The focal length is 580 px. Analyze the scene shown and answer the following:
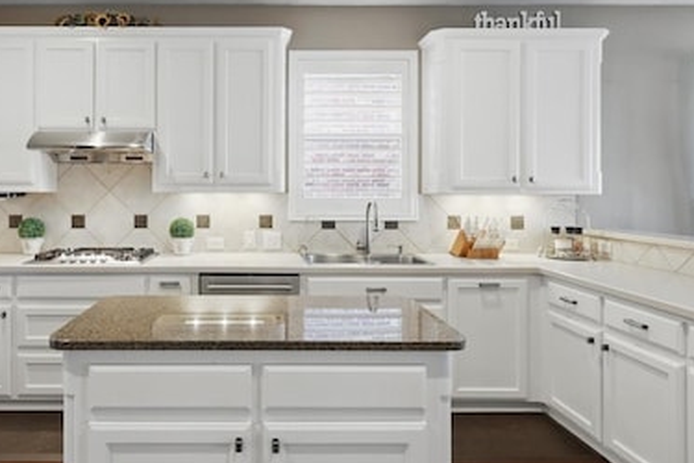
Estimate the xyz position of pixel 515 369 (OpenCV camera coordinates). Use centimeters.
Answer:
(96, 80, 368)

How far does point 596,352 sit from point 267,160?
2086 mm

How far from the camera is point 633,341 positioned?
2.81 m

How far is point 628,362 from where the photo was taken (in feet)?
9.37

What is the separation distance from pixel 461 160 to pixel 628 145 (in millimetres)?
1315

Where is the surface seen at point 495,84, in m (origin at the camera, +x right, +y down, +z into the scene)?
(0.92, -0.95, 3.85)

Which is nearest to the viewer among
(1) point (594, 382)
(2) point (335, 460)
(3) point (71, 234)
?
(2) point (335, 460)

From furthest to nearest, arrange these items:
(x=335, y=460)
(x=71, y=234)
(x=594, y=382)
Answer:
1. (x=71, y=234)
2. (x=594, y=382)
3. (x=335, y=460)

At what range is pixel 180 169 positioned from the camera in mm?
3589

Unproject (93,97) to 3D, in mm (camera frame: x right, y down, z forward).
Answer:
(-1635, -866, 3465)

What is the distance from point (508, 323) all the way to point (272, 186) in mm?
1637

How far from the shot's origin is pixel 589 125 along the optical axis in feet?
13.0

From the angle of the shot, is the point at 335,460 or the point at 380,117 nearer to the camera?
the point at 335,460

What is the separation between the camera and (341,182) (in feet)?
13.3

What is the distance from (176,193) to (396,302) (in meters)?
2.11

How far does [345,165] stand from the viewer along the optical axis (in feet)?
13.3

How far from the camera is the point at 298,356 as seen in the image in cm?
167

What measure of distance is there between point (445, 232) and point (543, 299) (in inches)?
33.5

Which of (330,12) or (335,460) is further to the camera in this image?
(330,12)

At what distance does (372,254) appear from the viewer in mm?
4091

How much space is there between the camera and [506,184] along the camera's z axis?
12.8 feet

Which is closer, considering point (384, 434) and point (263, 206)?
point (384, 434)

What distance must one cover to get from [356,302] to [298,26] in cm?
242
